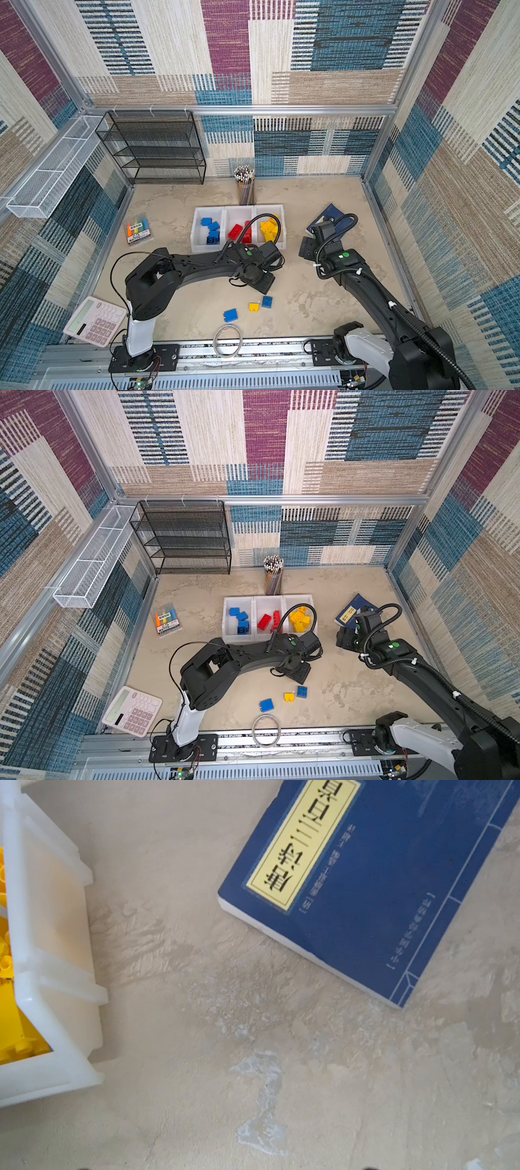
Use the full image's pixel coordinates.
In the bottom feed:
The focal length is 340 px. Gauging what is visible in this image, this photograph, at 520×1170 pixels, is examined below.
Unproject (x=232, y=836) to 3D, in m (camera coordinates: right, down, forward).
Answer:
(-0.022, -0.093, 0.251)

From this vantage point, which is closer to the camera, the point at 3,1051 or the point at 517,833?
the point at 3,1051

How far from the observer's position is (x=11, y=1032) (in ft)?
0.644

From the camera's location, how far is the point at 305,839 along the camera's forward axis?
0.733 feet

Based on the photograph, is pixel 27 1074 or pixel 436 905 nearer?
pixel 27 1074

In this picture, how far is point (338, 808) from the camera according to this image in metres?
0.227

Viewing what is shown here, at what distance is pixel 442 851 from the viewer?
22.0cm

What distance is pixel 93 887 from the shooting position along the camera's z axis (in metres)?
0.254

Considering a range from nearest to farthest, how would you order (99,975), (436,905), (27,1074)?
(27,1074)
(436,905)
(99,975)

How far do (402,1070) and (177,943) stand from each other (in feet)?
0.535

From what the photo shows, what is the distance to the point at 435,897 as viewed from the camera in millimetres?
214

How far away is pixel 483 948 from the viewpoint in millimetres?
215

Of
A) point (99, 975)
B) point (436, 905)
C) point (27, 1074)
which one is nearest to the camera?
point (27, 1074)

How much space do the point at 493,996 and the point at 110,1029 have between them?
0.241 metres

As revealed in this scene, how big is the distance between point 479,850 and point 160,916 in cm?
20.6

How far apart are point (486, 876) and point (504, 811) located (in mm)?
37

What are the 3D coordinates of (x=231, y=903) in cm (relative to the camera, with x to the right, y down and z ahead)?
(-1.9, -4.1, 21.4)

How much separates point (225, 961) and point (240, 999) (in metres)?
0.027

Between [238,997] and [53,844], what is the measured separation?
14.7 centimetres

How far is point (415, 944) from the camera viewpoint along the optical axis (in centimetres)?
20.9

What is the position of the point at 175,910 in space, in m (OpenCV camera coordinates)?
(-0.062, -0.043, 0.242)

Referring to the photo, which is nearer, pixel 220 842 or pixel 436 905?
pixel 436 905

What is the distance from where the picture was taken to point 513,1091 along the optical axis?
0.640 feet
